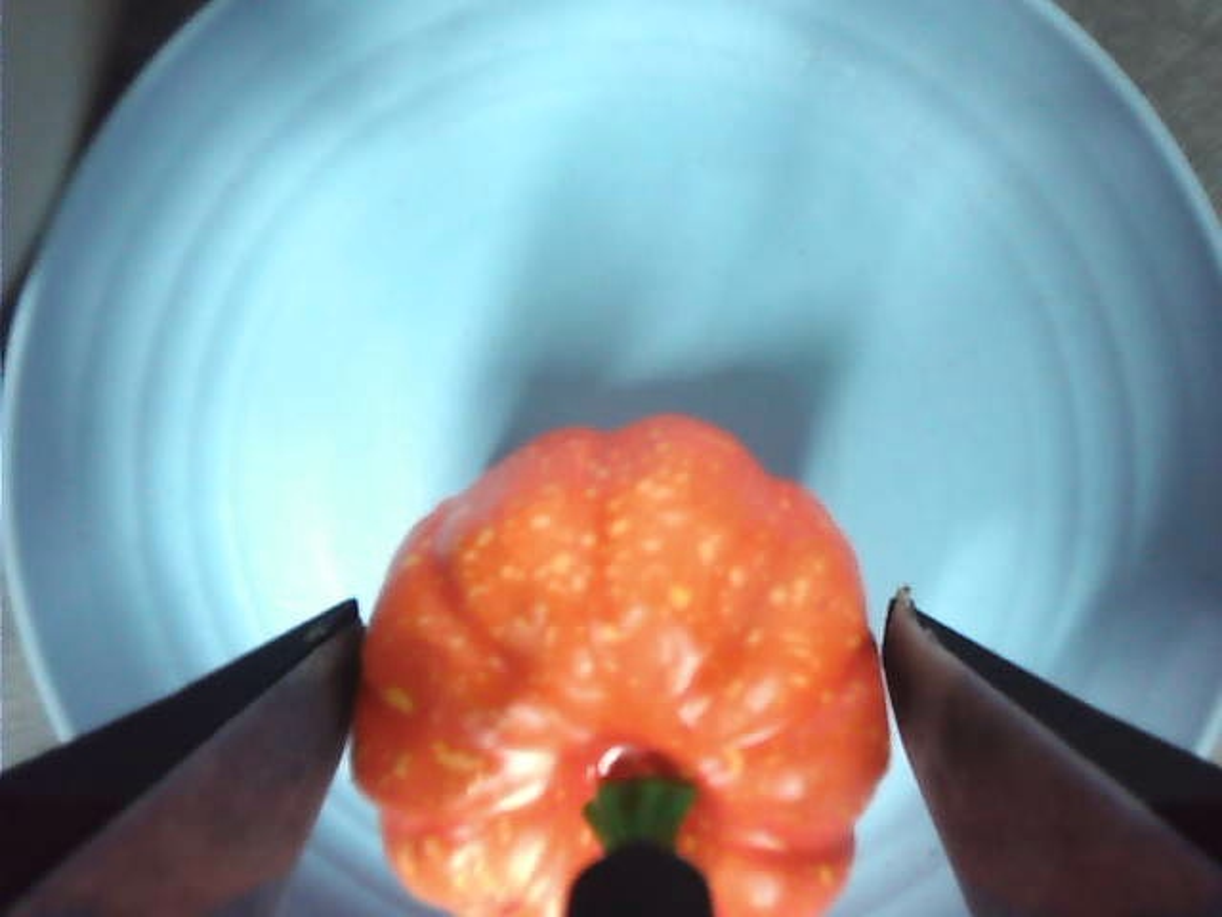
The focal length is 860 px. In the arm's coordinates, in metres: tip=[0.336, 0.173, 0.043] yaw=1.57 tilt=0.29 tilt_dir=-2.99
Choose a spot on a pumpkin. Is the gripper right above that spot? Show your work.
Pumpkin: pixel (621, 648)
Where the gripper would land: (625, 622)
Error right in the picture ≈ 0.001 m
Error up in the picture ≈ 0.004 m
Picture right, in the arm's axes = (cos(yaw), sin(yaw)) = (cos(1.57), sin(1.57)) = (0.001, 1.000)
Picture up, in the arm's axes = (-sin(yaw), cos(yaw)) = (-1.000, 0.001)
Move = error right × picture right + error up × picture up = 0.001 × (0.001, 1.000) + 0.004 × (-1.000, 0.001) = (-0.004, 0.001) m
Goal = tip + move = (0.336, 0.173) + (-0.004, 0.001) = (0.332, 0.174) m
Length of the move = √((-0.004)² + 0.001²) = 0.004 m
Lined up (within 0.02 m)? 0.004 < 0.02, so yes
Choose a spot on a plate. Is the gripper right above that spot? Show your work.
Plate: pixel (287, 287)
Where the gripper would land: (625, 622)
Error right in the picture ≈ -0.062 m
Error up in the picture ≈ 0.053 m
Picture right, in the arm's axes = (cos(yaw), sin(yaw)) = (cos(1.57), sin(1.57)) = (0.001, 1.000)
Picture up, in the arm's axes = (-sin(yaw), cos(yaw)) = (-1.000, 0.001)
Move = error right × picture right + error up × picture up = -0.062 × (0.001, 1.000) + 0.053 × (-1.000, 0.001) = (-0.053, -0.062) m
Goal = tip + move = (0.336, 0.173) + (-0.053, -0.062) = (0.283, 0.111) m
Length of the move = √((-0.053)² + (-0.062)²) = 0.082 m
Lined up (within 0.02 m)? 0.082 ≥ 0.02, so no
